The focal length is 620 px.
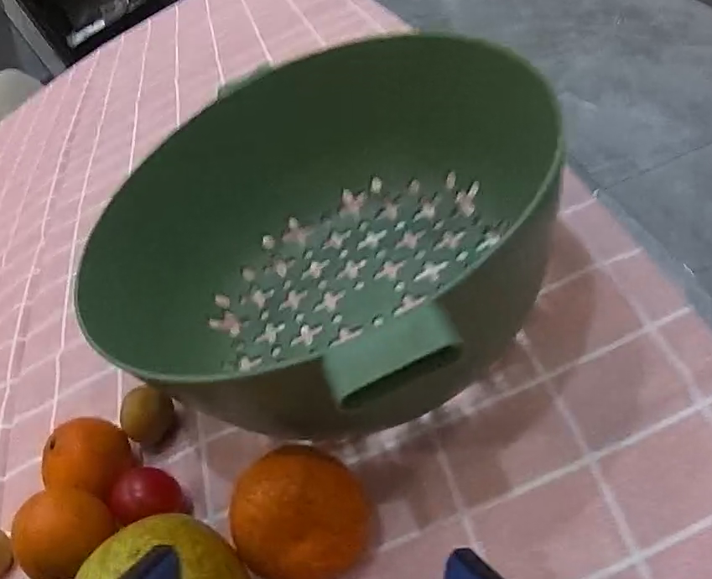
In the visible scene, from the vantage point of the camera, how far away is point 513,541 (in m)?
0.187

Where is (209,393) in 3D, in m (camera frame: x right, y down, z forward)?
(-0.042, 0.029, 0.174)

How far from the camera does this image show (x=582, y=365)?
0.223 m

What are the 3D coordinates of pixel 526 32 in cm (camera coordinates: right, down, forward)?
(37.7, -58.3, 128.3)

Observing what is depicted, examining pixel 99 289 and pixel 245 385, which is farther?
pixel 99 289

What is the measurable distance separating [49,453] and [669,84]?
1.123 meters

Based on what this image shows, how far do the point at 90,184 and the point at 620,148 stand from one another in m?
0.775

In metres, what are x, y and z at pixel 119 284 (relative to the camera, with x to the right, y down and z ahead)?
(-0.100, -0.004, 0.256)

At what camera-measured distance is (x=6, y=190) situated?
0.623 meters

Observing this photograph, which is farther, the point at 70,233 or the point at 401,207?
the point at 70,233

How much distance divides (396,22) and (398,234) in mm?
282

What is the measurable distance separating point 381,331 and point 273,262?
0.583 feet

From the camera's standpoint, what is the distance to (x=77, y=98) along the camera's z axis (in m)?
0.737

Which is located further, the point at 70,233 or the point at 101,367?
the point at 70,233

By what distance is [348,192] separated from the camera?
0.331m

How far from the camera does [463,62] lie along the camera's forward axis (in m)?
0.258

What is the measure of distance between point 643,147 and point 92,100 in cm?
79.1

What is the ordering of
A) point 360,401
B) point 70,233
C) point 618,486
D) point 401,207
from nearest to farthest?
point 360,401 < point 618,486 < point 401,207 < point 70,233

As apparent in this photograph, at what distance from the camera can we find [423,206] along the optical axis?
315mm

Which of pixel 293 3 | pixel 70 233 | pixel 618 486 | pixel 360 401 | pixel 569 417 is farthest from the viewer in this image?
pixel 293 3

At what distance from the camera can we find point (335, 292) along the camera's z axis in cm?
29.6

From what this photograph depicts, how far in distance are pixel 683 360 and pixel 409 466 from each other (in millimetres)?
110

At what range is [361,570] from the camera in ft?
0.651
